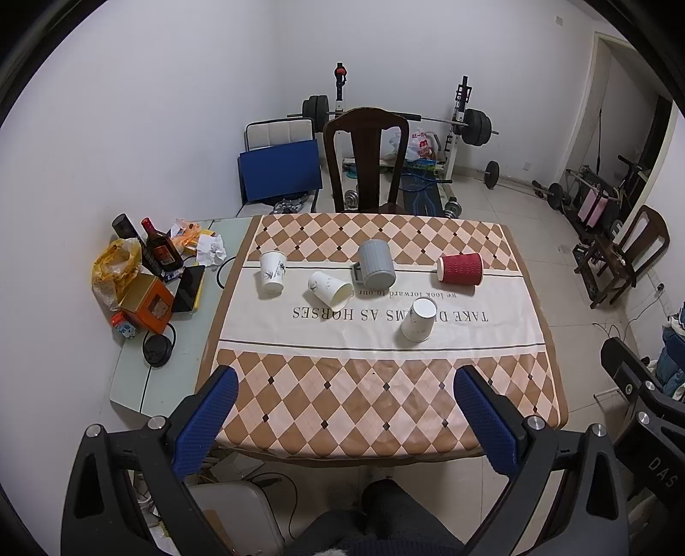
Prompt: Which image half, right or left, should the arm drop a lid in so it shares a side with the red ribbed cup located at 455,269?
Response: right

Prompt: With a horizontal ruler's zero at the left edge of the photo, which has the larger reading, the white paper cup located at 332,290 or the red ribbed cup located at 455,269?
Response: the red ribbed cup

